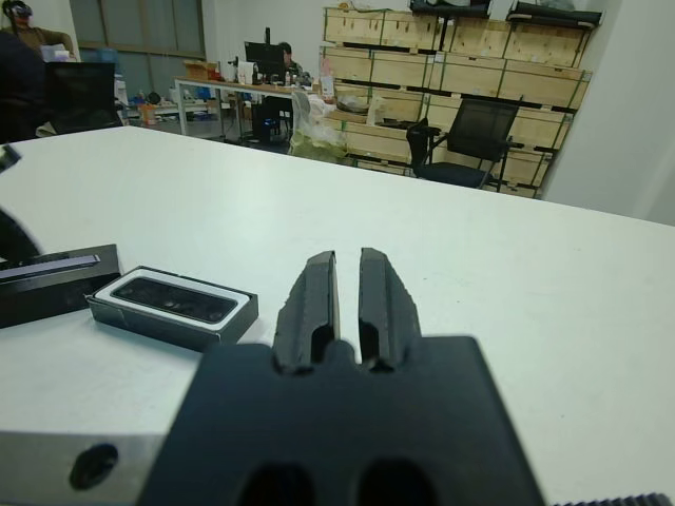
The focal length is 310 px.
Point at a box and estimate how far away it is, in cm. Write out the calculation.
Location: (107, 308)
Endpoints: (98, 290), (247, 328)
Apparent size = sqrt((247 - 98)**2 + (328 - 290)**2) = 154 px
Physical size ~ 10.8 cm
Depth = focal length * physical size / apparent size = 310 * 10.8 / 154 = 21.7 cm
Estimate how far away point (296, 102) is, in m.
2.54
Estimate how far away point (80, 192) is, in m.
0.42
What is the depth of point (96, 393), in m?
0.17
